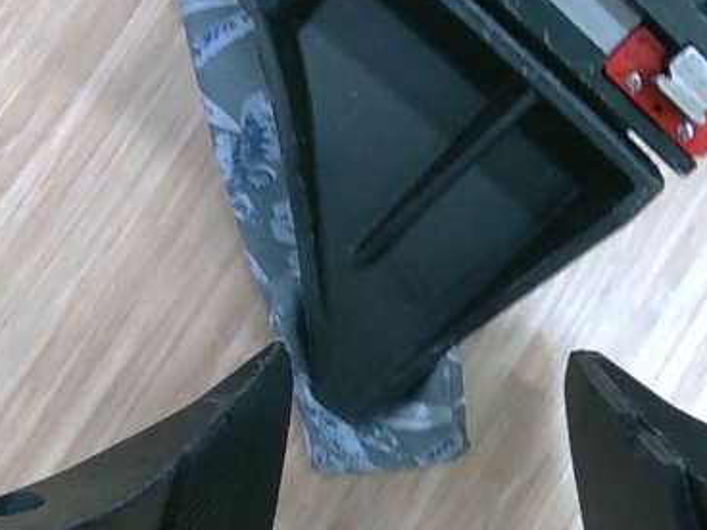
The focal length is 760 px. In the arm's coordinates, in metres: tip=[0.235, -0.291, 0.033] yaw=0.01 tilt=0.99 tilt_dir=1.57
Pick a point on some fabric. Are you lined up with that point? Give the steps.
Fabric: pixel (421, 433)
Where the gripper would land, going straight down: (434, 365)
Offset right in the image ≈ -0.003 m
Offset up in the image ≈ -0.014 m
Image right, in the arm's axes = (cos(yaw), sin(yaw)) = (cos(0.01), sin(0.01)) = (1.000, 0.010)
Image up, in the arm's axes = (-sin(yaw), cos(yaw)) = (-0.010, 1.000)
Move = offset right × image right + offset up × image up = -0.003 × (1.000, 0.010) + (-0.014) × (-0.010, 1.000) = (-0.003, -0.014) m
Goal = tip + move = (0.235, -0.291) + (-0.003, -0.014) = (0.232, -0.305) m
Length of the move = √((-0.003)² + (-0.014)²) = 0.014 m
Lined up (within 0.02 m)? 0.014 < 0.02, so yes
